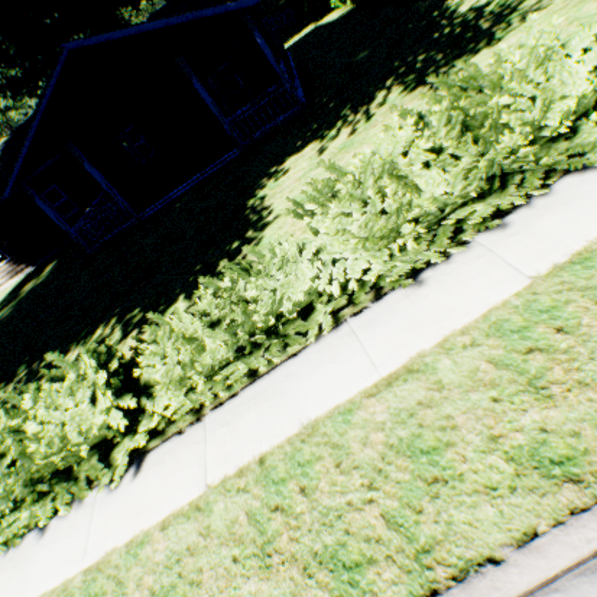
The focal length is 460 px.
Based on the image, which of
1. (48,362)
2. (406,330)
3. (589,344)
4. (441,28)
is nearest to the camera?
(589,344)

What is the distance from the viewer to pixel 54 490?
6.33 m

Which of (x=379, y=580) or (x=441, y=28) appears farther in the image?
(x=441, y=28)

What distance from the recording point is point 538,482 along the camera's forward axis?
11.0 ft

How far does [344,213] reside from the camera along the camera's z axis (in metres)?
5.72

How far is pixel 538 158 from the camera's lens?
5.43 meters

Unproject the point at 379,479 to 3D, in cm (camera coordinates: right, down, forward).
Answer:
(67, 151, 403)

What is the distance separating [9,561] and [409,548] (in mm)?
5609

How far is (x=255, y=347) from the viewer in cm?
617

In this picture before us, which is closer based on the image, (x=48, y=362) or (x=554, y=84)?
(x=554, y=84)

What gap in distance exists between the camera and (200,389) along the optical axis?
620cm

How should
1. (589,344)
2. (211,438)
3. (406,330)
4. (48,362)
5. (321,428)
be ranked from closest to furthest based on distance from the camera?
(589,344), (321,428), (406,330), (211,438), (48,362)

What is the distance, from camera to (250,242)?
966cm

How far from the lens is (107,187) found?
16.6 m

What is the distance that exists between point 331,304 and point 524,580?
139 inches

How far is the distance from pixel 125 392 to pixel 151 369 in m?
0.46

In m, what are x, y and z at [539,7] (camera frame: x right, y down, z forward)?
(5.24, -6.35, 9.92)

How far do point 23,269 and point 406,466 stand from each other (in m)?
25.4

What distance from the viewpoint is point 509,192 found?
5.32m

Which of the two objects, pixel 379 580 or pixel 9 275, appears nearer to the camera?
pixel 379 580

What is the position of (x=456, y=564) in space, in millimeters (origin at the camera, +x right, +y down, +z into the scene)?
(1049, 1779, 3274)

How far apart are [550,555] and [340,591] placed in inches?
58.1

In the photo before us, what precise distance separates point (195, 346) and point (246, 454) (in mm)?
1717
